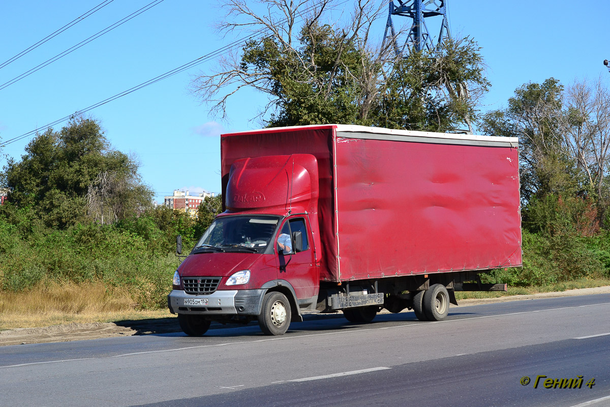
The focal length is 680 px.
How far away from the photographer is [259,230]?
41.7 feet

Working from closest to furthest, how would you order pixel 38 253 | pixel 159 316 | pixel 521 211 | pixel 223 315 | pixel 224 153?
pixel 223 315
pixel 224 153
pixel 159 316
pixel 38 253
pixel 521 211

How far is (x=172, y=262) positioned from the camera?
23.3 metres

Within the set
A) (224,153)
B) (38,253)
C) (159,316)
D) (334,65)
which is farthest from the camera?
(334,65)

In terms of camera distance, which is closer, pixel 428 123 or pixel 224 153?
pixel 224 153

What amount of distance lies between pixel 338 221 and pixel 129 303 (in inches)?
350

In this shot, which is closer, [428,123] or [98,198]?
[428,123]

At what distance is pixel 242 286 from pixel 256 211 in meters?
1.76

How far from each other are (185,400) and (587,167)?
193 feet

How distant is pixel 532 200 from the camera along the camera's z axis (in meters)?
42.8

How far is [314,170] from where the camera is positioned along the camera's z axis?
1304cm

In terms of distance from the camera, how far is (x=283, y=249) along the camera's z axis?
12.5 m

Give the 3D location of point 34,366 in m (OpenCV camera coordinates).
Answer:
(-3.71, 2.23, 9.37)

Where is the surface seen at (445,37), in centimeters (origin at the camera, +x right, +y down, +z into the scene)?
(689, -811, 3347)

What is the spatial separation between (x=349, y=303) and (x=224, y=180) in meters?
3.64

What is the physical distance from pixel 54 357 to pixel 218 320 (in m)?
2.97

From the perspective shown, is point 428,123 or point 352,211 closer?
point 352,211

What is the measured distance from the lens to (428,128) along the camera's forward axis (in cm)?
3127

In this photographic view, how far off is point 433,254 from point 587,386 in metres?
7.08

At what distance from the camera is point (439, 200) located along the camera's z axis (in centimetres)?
1488

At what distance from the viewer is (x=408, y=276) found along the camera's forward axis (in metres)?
15.0

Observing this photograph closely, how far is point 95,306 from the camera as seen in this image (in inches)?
738

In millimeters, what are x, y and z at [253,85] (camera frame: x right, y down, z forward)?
(-2426, -5533, 32094)
